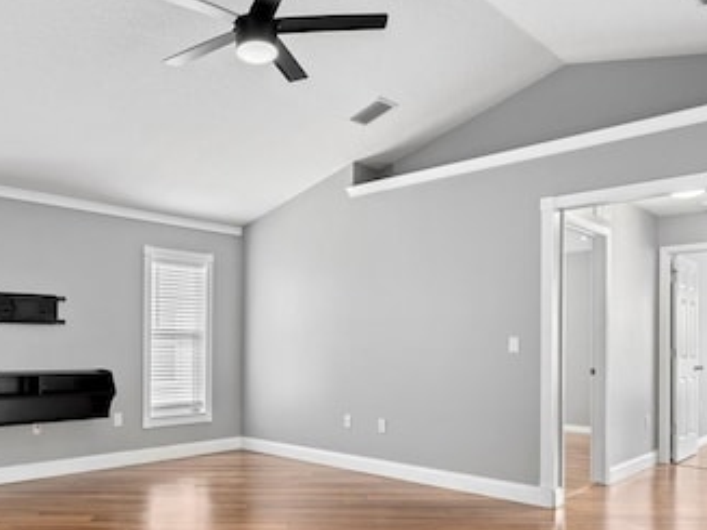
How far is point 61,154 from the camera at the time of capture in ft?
16.7

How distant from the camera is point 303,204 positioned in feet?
22.3

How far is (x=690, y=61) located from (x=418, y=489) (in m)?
3.56

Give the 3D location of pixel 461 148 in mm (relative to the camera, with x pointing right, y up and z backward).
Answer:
(866, 931, -5816)

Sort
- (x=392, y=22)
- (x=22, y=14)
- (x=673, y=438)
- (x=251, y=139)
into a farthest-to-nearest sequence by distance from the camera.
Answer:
1. (x=673, y=438)
2. (x=251, y=139)
3. (x=392, y=22)
4. (x=22, y=14)

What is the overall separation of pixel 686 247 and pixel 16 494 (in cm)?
650

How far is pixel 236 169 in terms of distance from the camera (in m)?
5.94

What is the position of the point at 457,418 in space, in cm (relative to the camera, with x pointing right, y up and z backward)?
(82, -125, -544)

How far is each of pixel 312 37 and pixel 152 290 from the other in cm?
329

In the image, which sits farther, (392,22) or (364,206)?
(364,206)

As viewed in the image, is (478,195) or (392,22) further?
(478,195)

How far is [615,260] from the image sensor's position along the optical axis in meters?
6.19

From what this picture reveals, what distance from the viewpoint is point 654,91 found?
4904 millimetres

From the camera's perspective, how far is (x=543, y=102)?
541cm

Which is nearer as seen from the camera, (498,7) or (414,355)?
(498,7)

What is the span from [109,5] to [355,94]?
1.90 meters

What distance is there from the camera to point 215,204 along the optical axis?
663 centimetres

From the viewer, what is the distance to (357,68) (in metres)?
4.68

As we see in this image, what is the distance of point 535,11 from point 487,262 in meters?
1.81

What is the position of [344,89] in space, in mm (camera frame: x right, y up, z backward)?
(-79, 1199, -4916)

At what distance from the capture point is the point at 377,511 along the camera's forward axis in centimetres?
461

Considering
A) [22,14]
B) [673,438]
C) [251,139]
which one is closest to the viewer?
[22,14]

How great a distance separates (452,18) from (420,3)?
31 centimetres
